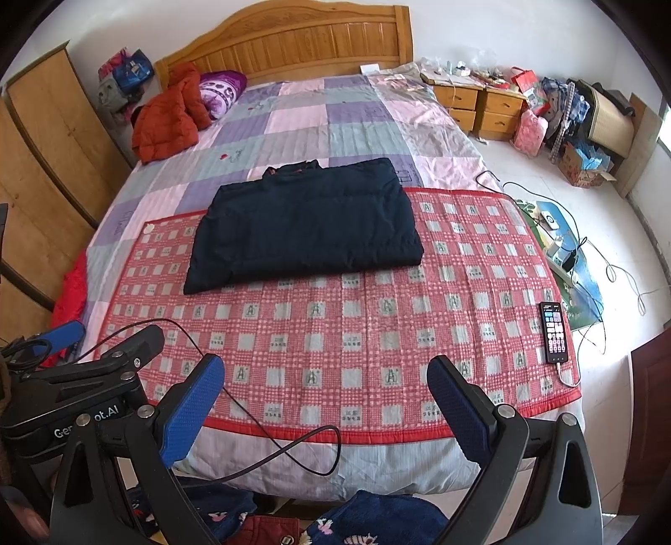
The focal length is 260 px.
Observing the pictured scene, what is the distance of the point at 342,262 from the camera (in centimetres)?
59.9

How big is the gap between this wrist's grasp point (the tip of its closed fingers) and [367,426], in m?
0.398

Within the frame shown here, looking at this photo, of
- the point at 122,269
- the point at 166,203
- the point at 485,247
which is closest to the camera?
the point at 485,247

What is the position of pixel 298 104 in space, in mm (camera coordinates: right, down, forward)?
(-182, -1073, 1287)

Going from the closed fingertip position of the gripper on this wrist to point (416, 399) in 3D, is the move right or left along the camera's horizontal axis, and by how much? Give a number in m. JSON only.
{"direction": "right", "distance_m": 0.172}

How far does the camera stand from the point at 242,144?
3.679 ft

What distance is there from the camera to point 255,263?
0.623 meters

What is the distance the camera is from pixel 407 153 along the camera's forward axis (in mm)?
902

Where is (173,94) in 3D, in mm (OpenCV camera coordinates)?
(-1006, -1217, 1109)

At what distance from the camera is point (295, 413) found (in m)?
0.462

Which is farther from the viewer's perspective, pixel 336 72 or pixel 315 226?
pixel 336 72

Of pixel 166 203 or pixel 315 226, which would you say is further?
pixel 166 203

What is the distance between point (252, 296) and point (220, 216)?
309 millimetres

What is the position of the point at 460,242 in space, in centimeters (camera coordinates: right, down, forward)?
(37.2, -11.2, 66.1)

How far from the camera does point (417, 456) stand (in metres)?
0.402

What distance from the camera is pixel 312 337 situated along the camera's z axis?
541 mm

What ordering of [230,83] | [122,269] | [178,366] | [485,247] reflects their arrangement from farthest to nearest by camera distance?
[230,83] → [122,269] → [485,247] → [178,366]

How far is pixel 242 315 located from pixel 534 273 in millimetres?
815

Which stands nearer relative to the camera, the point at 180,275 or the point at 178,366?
the point at 178,366

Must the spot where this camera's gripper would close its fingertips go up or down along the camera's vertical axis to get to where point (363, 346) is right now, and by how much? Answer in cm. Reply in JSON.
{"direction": "down", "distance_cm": 9.6}

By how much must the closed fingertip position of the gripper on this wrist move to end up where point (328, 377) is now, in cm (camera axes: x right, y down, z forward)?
(-0.1, 15.5, 36.4)

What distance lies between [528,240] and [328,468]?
848 mm

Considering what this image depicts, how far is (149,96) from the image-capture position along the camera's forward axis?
57.36 inches

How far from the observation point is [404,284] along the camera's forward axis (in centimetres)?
57.9

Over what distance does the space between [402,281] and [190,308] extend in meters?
0.544

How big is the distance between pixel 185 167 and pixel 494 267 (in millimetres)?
1445

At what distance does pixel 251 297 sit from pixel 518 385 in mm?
686
